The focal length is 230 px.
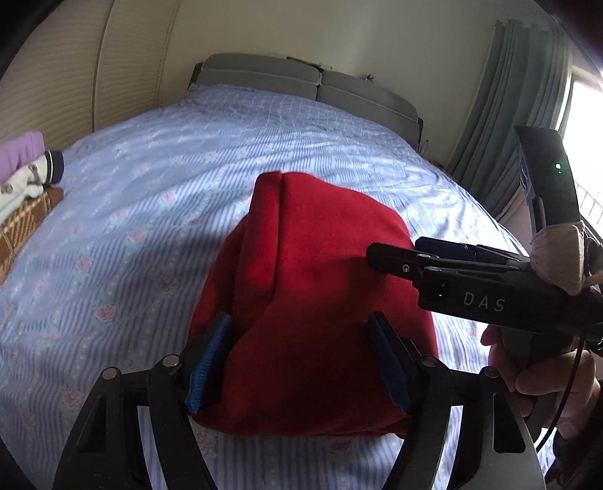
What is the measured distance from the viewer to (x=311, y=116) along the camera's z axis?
106.5 cm

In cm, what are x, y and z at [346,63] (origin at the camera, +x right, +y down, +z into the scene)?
(41.0, -163.5, 143.2)

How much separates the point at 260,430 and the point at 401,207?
1.409 ft

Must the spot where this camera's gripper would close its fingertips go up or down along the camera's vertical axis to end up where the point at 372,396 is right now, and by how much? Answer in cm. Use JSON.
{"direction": "down", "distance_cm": 2.9}

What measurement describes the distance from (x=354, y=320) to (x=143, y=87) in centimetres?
213.4

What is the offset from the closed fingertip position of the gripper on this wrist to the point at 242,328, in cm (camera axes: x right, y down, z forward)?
(-2.7, 0.1, -2.2)

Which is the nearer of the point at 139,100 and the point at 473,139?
the point at 139,100

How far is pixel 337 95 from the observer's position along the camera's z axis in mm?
1389

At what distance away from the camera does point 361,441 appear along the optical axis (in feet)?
0.429

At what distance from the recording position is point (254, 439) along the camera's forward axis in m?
0.119

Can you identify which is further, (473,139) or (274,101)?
(473,139)

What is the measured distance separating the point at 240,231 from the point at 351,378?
0.405 ft

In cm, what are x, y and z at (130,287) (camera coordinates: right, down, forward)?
(-14.9, 2.8, 16.6)

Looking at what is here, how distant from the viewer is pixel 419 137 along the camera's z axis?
1.565 m

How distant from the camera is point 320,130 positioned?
84.2 centimetres

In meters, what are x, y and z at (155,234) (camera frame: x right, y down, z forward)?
(-0.152, -0.023, 0.213)

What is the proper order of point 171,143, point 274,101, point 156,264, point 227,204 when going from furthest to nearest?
point 274,101 > point 171,143 > point 227,204 > point 156,264

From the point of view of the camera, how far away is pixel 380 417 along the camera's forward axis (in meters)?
0.085

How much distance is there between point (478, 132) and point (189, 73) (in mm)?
2663

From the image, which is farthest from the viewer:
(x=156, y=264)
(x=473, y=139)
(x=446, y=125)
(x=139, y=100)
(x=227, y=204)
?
(x=446, y=125)

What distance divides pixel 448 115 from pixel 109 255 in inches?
105.22

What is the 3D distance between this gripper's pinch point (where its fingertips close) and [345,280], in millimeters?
35

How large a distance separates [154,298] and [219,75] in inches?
68.49

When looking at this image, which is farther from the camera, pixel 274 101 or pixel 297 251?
pixel 274 101

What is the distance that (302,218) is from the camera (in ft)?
0.516

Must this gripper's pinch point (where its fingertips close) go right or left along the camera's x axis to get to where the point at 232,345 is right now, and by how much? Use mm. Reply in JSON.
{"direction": "left", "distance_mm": 31}

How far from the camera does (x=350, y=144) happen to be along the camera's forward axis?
0.724m
